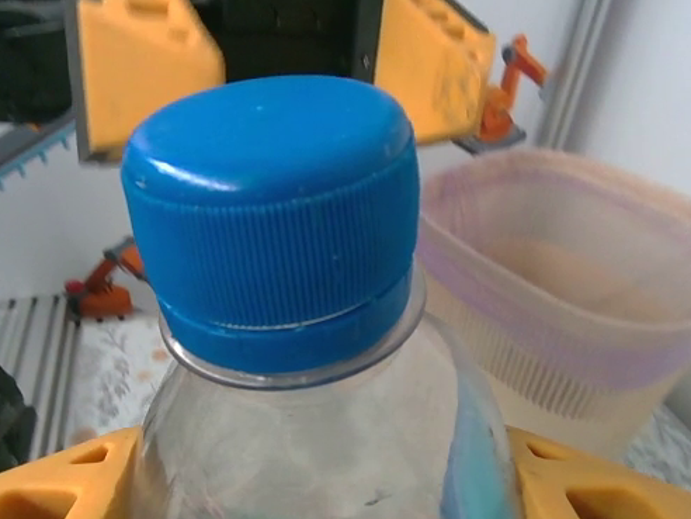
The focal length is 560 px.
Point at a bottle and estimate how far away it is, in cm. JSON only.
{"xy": [323, 452], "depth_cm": 6.0}
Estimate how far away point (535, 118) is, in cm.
83.8
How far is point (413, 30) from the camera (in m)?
0.18
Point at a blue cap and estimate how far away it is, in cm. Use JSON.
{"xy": [271, 189], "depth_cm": 4.8}
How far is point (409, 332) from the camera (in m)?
0.07
